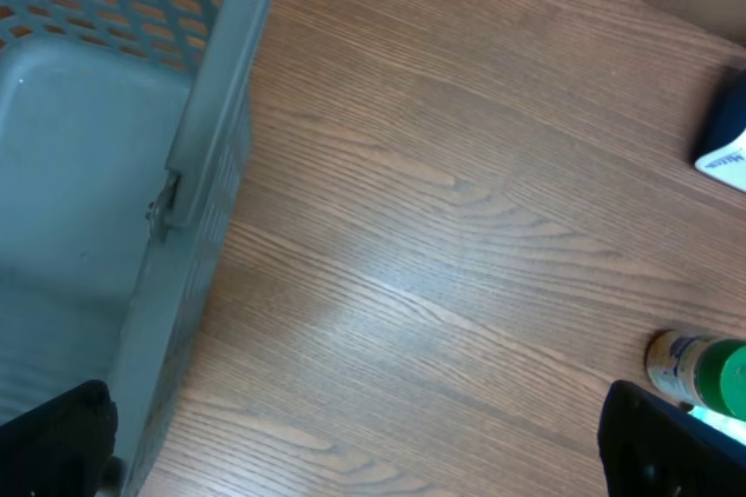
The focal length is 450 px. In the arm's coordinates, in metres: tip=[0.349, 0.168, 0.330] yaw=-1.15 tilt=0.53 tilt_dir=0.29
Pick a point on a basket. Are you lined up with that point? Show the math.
Basket: pixel (72, 118)
Spot straight below the gripper: (309, 307)
Offset right in the image ≈ -0.217 m
Offset up in the image ≈ 0.173 m
Image right, in the arm's axes = (cos(yaw), sin(yaw)) = (cos(-1.15), sin(-1.15)) = (0.408, -0.913)
Image up, in the arm's axes = (-sin(yaw), cos(yaw)) = (0.913, 0.408)
Move = offset right * image right + offset up * image up = -0.217 * (0.408, -0.913) + 0.173 * (0.913, 0.408) = (0.069, 0.269) m
Goal = tip + move = (0.349, 0.168) + (0.069, 0.269) = (0.418, 0.437) m
Distance to move = sqrt(0.069^2 + 0.269^2) = 0.278 m
Lined up (within 0.02 m)? 0.278 >= 0.02, so no
